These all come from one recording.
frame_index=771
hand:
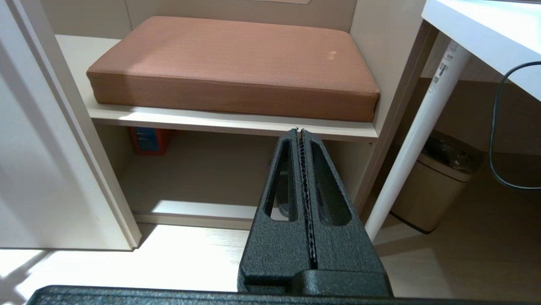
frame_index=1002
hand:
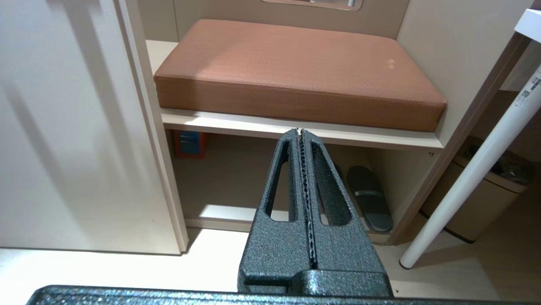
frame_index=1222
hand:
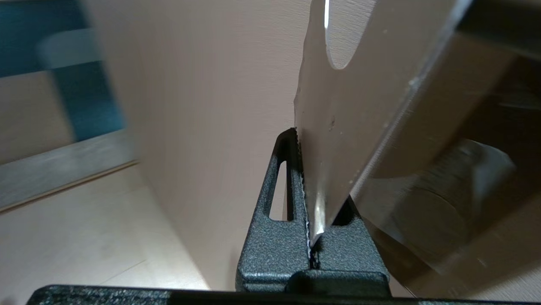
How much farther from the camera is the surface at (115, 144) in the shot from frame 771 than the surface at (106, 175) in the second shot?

293 millimetres

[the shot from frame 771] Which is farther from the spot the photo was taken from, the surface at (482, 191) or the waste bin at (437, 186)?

the surface at (482, 191)

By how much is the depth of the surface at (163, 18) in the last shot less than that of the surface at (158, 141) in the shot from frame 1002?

242 millimetres

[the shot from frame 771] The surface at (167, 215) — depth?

884 millimetres

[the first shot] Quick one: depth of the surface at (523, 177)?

1209 millimetres

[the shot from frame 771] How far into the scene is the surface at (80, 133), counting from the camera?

563 millimetres

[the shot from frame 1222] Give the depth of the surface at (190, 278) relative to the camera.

915 millimetres

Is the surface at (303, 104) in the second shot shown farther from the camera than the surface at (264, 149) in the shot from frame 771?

no

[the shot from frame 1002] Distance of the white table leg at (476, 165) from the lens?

582 millimetres

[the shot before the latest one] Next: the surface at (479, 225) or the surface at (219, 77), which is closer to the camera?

the surface at (219, 77)

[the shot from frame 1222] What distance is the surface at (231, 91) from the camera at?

259 millimetres

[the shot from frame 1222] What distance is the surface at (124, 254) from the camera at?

949 millimetres

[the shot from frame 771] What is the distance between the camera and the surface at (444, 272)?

844 millimetres

